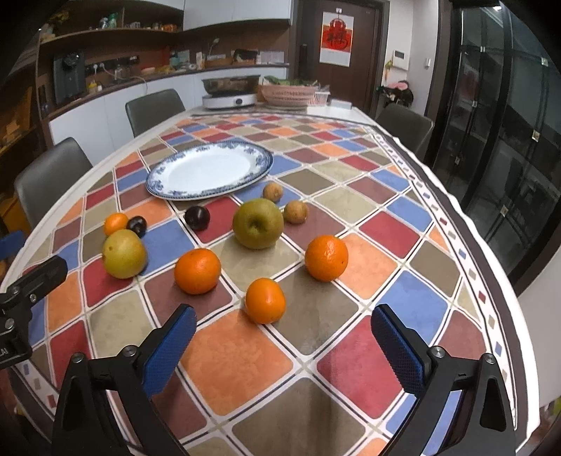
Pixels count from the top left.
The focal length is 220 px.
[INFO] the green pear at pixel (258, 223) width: 49 mm
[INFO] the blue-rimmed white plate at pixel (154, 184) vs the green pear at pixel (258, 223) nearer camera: the green pear
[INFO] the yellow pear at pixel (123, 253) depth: 155 mm
